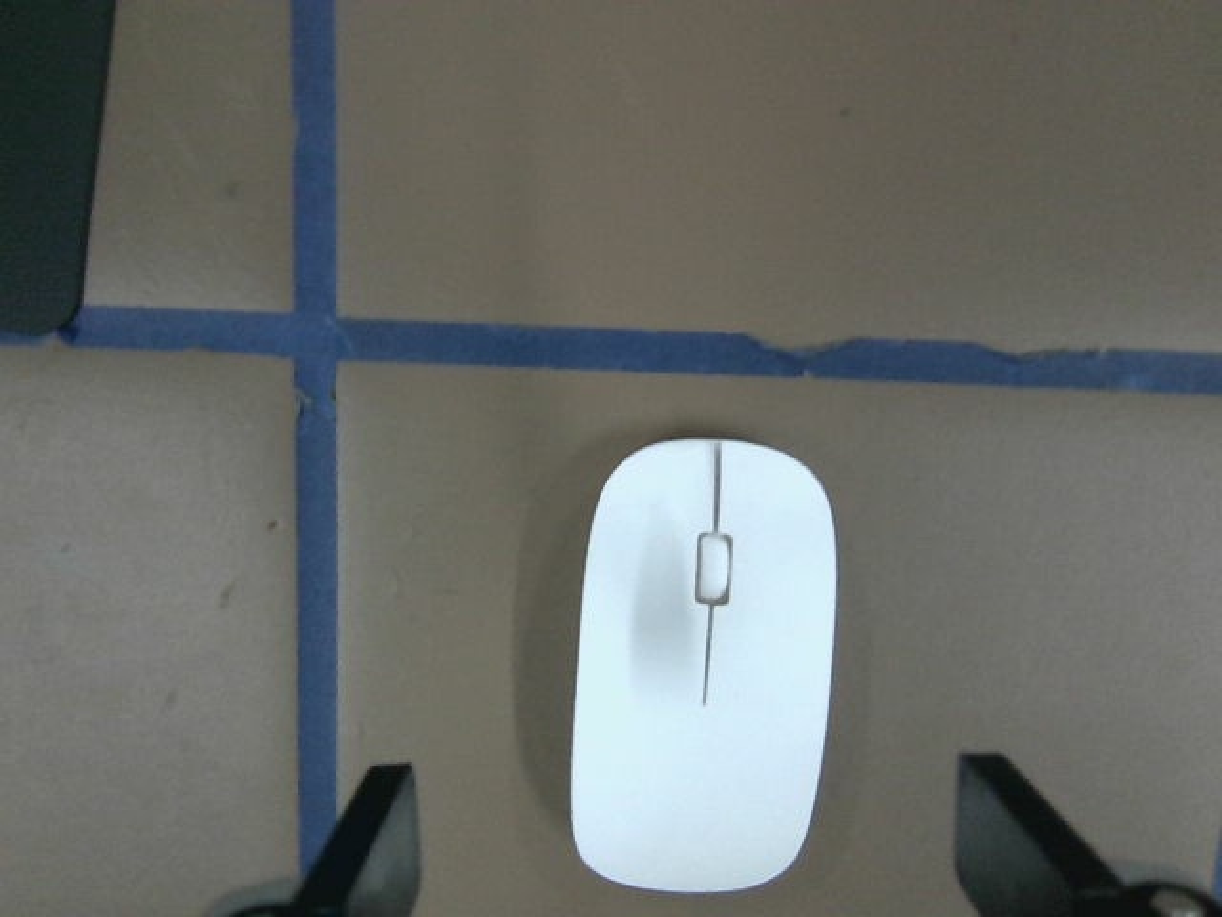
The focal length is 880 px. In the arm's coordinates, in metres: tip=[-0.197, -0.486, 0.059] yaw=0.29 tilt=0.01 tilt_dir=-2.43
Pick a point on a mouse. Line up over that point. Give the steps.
Mouse: at (703, 658)
Where the gripper would land: (670, 702)
Gap right in the picture ≈ 0.008 m
Gap up in the picture ≈ 0.011 m
Picture right, in the arm's axes = (cos(yaw), sin(yaw)) = (cos(0.29), sin(0.29)) = (0.958, 0.286)
Picture up, in the arm's axes = (-sin(yaw), cos(yaw)) = (-0.286, 0.958)
Move = gap right × picture right + gap up × picture up = 0.008 × (0.958, 0.286) + 0.011 × (-0.286, 0.958) = (0.005, 0.013) m
Goal = tip + move = (-0.197, -0.486) + (0.005, 0.013) = (-0.192, -0.473) m
Distance to move = √(0.005² + 0.013²) = 0.014 m
Lined up to begin with (within 0.02 m)? 0.014 < 0.02, so yes
